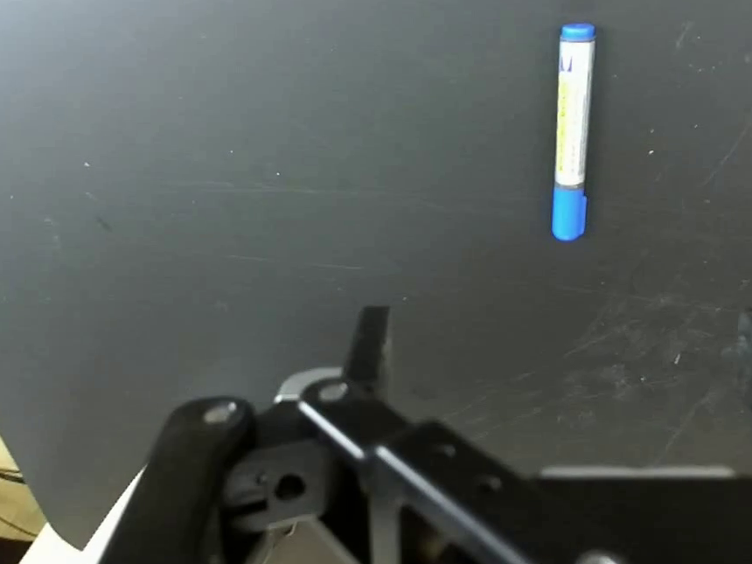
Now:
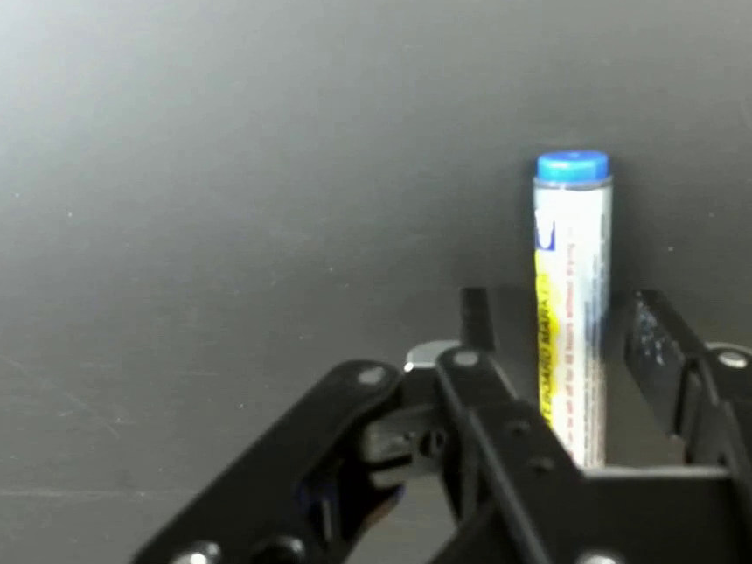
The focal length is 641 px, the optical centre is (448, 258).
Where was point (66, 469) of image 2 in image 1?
[318, 179]
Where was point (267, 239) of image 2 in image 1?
[423, 65]
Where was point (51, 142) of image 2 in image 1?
[326, 15]
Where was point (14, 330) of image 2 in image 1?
[300, 107]
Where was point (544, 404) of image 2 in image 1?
[550, 151]
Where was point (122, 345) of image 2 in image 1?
[351, 117]
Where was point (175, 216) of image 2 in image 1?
[381, 53]
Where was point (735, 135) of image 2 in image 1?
[648, 21]
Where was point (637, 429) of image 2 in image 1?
[596, 168]
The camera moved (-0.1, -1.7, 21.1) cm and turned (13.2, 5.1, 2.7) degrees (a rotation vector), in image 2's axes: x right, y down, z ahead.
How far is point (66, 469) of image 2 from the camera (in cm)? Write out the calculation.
Match in image 1: (318, 179)
Lens distortion: small
With the camera's turn undone = (318, 179) rotated by (-13.2, -5.1, -2.7) degrees = (257, 335)
Parallax in x = 257 - 66 = 191 px
Pixels from centre = 257 - 448 = -191 px
Depth = (focal length * move right - pixels from centre * move ahead) / parallax = (641 * (-0.1) - (-191) * 21.1) / 191 = (-64.1 - (-4030.1)) / 191 = 3966 / 191 = 20.8 cm
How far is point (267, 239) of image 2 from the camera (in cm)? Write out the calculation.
Match in image 1: (423, 65)
Lens distortion: small
With the camera's turn undone = (423, 65) rotated by (-13.2, -5.1, -2.7) degrees = (362, 220)
Parallax in x = 362 - 267 = 95 px
Pixels from centre = 362 - 448 = -86 px
Depth = (focal length * move right - pixels from centre * move ahead) / parallax = (641 * (-0.1) - (-86) * 21.1) / 95 = (-64.1 - (-1814.6)) / 95 = 1750.5 / 95 = 18.4 cm
